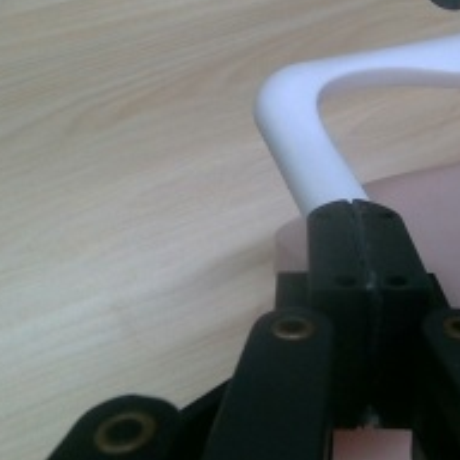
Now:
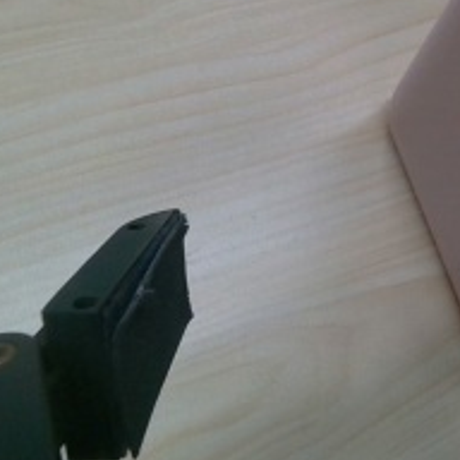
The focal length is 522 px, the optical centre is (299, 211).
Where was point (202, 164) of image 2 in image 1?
[118, 362]
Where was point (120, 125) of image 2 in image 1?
[64, 340]
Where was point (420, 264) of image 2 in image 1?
hidden
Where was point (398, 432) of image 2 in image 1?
out of view
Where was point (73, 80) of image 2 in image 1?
[31, 309]
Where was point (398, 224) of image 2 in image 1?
hidden
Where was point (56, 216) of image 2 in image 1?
[25, 407]
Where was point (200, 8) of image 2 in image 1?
[116, 245]
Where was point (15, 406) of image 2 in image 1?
on the gripper
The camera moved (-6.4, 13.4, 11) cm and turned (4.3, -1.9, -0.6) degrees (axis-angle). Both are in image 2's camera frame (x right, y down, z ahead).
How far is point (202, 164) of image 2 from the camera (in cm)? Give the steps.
Match in image 1: (118, 362)
Lens distortion: small
Without the rotation = (118, 362) rotated by (-4.3, 1.9, 0.6) degrees = (131, 402)
Parallax in y = 402 − 164 = 238 px
Pixels from centre = 402 − 211 = 191 px
Depth = (focal length × move down − pixels from centre × move ahead) ÷ parallax = (522 × 13.4 − 191 × 11) ÷ 238 = (6994.8 − 2101) ÷ 238 = 4893.8 ÷ 238 = 20.6 cm
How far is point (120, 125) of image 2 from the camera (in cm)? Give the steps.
Match in image 1: (64, 340)
Lens distortion: small
Without the rotation = (64, 340) rotated by (-4.3, 1.9, 0.6) degrees = (78, 378)
Parallax in y = 378 − 125 = 253 px
Pixels from centre = 378 − 211 = 167 px
Depth = (focal length × move down − pixels from centre × move ahead) ÷ parallax = (522 × 13.4 − 167 × 11) ÷ 253 = (6994.8 − 1837) ÷ 253 = 5157.8 ÷ 253 = 20.4 cm
